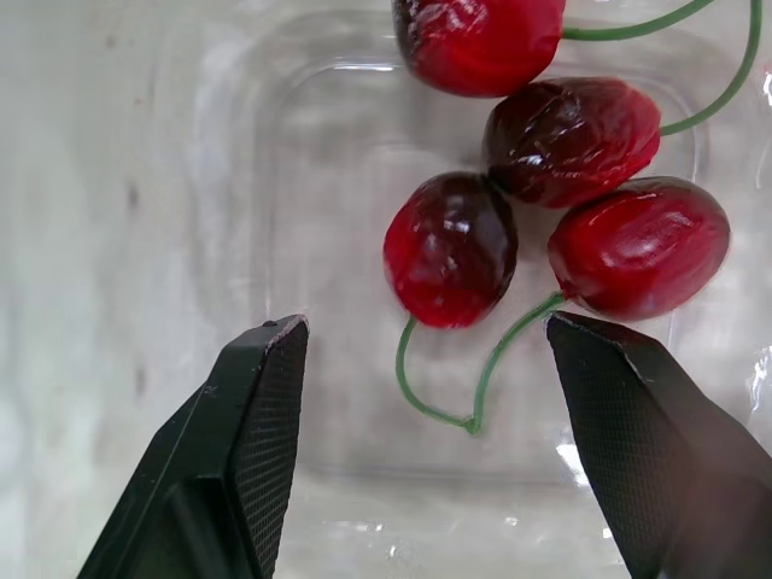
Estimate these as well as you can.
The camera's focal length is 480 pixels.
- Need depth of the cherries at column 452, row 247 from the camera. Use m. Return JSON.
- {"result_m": 0.091}
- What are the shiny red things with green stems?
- They are cherries, which look artificial.
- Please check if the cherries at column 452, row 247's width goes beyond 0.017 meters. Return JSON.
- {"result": true}
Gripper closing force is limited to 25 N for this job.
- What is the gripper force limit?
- The gripper closing force is limited to 25 N.
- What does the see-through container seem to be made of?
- Clear plastic
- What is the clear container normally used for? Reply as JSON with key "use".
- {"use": "holding or storing food and small items"}
